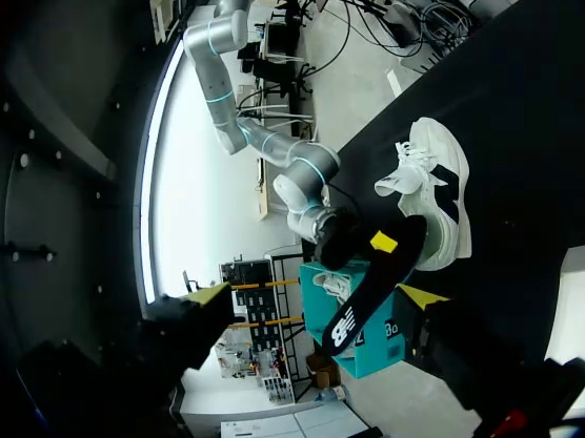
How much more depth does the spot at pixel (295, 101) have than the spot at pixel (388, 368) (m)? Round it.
Estimated 1.9 m.
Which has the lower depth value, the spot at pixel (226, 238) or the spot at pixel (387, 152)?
Pretty sure it's the spot at pixel (387, 152).
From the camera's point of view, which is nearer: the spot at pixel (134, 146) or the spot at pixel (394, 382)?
Should be the spot at pixel (394, 382).
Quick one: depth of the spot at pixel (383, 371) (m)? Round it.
It's 1.7 m away.
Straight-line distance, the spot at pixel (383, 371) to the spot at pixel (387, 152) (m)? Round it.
It's about 2.1 m.
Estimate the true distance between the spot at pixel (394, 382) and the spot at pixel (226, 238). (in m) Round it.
Around 2.8 m, point to point.
